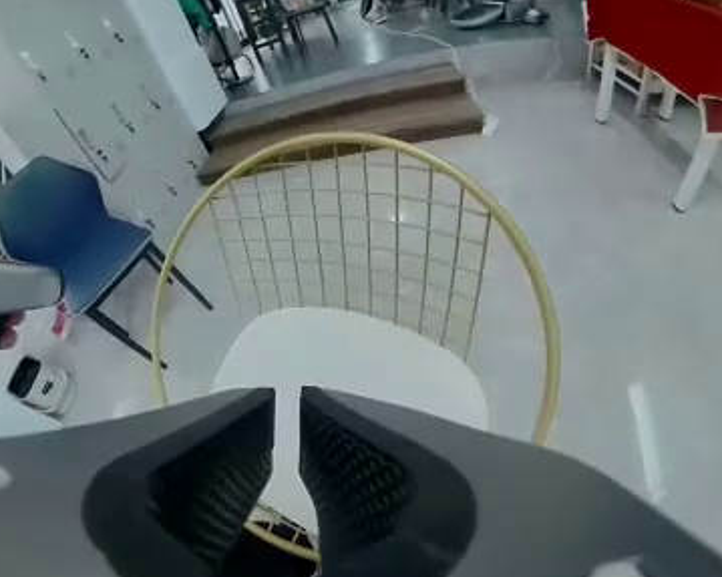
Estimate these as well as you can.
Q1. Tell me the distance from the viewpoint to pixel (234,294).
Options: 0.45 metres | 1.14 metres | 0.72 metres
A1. 1.14 metres

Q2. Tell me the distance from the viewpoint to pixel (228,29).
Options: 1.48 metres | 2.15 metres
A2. 2.15 metres

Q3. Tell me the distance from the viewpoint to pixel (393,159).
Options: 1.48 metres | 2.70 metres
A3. 1.48 metres

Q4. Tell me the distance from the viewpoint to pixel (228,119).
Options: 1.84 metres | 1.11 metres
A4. 1.84 metres

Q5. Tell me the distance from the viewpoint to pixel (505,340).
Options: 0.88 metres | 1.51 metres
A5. 0.88 metres

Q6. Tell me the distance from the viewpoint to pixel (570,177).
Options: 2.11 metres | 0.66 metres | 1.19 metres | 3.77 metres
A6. 1.19 metres

